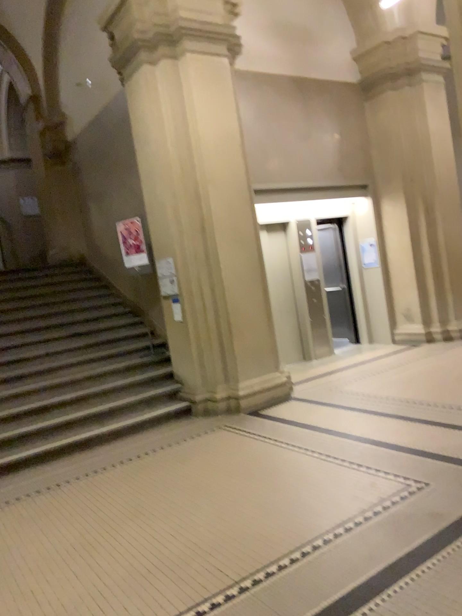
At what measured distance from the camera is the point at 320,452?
407 cm

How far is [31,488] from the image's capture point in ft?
13.9

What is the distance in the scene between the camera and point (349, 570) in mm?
2453

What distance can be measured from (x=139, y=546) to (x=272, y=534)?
784mm

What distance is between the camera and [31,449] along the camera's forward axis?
477 centimetres

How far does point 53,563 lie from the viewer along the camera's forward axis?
296 centimetres

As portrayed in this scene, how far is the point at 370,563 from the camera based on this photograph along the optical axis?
2.48 m

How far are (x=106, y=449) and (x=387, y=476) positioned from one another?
269 cm

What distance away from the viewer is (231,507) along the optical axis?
330cm

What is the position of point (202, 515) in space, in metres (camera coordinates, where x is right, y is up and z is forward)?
(-0.18, -1.37, 3.26)

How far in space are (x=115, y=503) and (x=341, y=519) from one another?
166 centimetres

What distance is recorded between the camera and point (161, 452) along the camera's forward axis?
15.2 ft

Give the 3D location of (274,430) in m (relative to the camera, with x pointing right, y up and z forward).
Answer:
(0.42, -1.22, 4.80)

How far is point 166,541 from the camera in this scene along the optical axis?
118 inches

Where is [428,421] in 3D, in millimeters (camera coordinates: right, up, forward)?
(1715, -1036, 4414)
